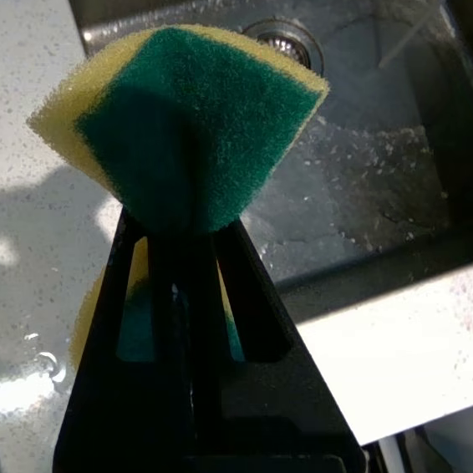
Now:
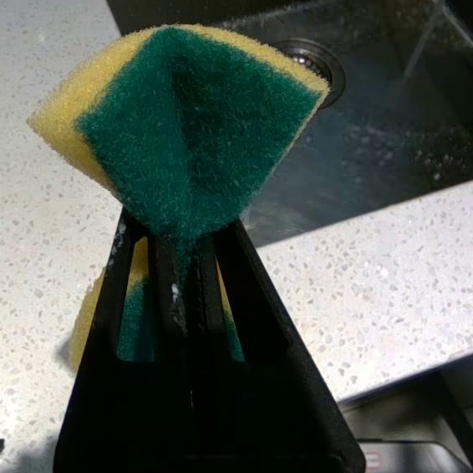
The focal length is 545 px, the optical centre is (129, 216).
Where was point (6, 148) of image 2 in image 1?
[5, 244]
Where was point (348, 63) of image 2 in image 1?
[326, 48]
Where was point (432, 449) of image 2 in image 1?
hidden
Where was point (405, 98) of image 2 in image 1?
[377, 94]
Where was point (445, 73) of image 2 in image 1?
[420, 67]
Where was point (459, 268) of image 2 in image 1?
[374, 367]
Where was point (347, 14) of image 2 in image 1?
out of view
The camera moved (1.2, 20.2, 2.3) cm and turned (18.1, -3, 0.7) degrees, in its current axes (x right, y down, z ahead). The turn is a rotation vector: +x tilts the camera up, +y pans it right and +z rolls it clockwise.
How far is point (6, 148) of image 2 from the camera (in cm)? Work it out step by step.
Match in image 1: (5, 244)
Lens distortion: small
Corrected for the turn = (5, 244) rotated by (-18.1, 3, -0.7) degrees = (29, 426)
Shift in y = 426 - 148 = 278 px
Pixels from centre = 426 - 216 = 210 px
Depth = (focal length · move down - pixels from centre · move ahead) / shift = (545 · 20.2 - 210 · 2.3) / 278 = (11009 - 483) / 278 = 10526 / 278 = 37.9 cm
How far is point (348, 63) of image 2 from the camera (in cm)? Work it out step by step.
Match in image 1: (326, 48)
Lens distortion: small
Corrected for the turn = (326, 48) rotated by (-18.1, 3, -0.7) degrees = (348, 221)
Shift in y = 221 - 63 = 158 px
Pixels from centre = 221 - 216 = 5 px
Depth = (focal length · move down - pixels from centre · move ahead) / shift = (545 · 20.2 - 5 · 2.3) / 158 = (11009 - 11.5) / 158 = 10997.5 / 158 = 69.6 cm
